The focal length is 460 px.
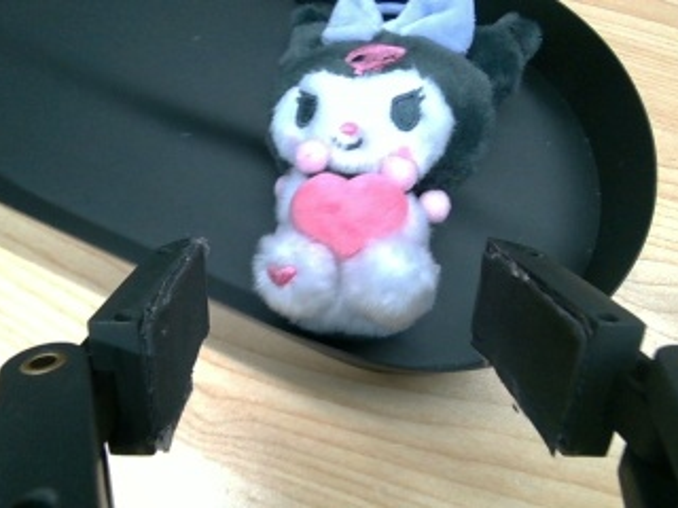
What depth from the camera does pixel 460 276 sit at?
0.173 metres

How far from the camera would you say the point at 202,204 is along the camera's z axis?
178mm

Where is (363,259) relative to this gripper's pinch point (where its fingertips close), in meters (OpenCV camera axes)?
(0.006, -0.005, 0.008)

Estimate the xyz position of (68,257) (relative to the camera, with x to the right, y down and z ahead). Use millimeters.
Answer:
(-105, 1, 171)

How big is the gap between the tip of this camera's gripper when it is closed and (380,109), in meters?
0.056

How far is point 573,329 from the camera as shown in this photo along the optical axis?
0.074 meters

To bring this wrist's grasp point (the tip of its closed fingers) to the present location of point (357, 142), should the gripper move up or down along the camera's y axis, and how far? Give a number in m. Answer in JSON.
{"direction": "up", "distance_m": 0.039}

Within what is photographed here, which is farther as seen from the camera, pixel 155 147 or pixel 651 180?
pixel 155 147

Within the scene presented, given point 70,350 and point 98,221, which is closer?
point 70,350

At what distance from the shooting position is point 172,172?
181 mm

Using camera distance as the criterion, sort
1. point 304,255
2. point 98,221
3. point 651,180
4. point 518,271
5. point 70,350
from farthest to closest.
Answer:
point 98,221
point 651,180
point 304,255
point 518,271
point 70,350

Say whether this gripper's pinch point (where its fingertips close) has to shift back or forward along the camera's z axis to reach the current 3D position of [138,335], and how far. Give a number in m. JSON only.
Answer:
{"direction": "back", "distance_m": 0.047}

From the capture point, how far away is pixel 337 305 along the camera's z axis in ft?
0.414

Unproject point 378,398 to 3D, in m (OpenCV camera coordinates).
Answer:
(0.013, 0.050, 0.160)

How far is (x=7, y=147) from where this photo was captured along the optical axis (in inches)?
7.18

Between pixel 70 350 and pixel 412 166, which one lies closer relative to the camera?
pixel 70 350

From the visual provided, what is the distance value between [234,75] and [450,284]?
12.5 cm

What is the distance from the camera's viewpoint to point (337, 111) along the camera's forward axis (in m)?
0.138

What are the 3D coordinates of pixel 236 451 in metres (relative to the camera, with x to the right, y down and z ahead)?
(-0.035, 0.067, 0.153)

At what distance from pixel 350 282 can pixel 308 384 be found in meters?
0.056

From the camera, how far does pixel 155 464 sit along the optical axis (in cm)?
15.1

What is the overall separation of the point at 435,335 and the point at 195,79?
5.68 inches

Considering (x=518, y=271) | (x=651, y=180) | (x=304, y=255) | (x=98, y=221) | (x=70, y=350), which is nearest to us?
(x=70, y=350)

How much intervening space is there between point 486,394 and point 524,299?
86 millimetres

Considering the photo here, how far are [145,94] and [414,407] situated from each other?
0.545 ft

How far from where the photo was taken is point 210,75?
0.195 meters

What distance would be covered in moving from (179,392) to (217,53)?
0.165 m
